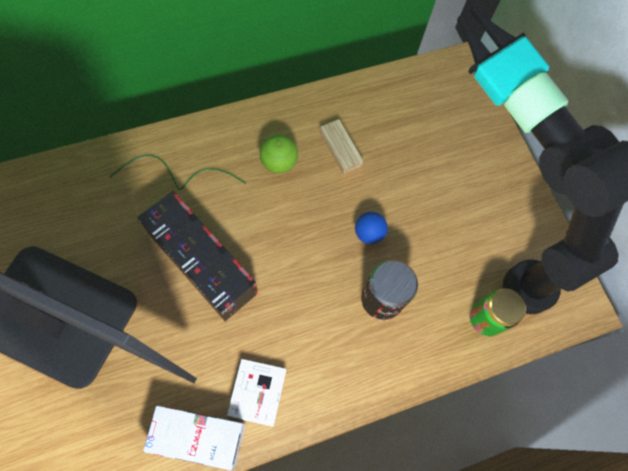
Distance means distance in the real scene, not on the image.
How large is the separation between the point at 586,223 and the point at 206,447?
1.934ft

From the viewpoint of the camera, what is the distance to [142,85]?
1.171 m

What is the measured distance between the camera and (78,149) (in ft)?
3.255

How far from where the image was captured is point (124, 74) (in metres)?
1.122

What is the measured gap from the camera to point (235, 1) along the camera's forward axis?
3.411ft

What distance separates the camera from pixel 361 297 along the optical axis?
36.11 inches

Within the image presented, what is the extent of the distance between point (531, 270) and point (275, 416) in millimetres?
468

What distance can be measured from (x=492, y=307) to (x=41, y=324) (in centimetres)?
67.0

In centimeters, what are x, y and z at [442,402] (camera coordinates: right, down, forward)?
(37.6, 48.7, 158.7)

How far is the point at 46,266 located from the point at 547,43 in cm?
93.9

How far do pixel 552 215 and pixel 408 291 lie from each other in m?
0.366

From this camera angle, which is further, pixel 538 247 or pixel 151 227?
pixel 538 247

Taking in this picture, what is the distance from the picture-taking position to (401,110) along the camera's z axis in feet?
3.466

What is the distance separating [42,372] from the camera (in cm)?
84.8

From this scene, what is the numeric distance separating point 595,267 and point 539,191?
297mm

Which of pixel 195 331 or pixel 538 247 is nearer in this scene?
pixel 195 331

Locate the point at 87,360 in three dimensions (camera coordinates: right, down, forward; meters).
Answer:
(-0.354, 0.195, 0.858)

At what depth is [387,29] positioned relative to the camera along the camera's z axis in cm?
127.5

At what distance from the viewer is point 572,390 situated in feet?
5.310

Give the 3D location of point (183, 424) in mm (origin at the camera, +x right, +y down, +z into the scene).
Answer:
(-183, 266, 769)
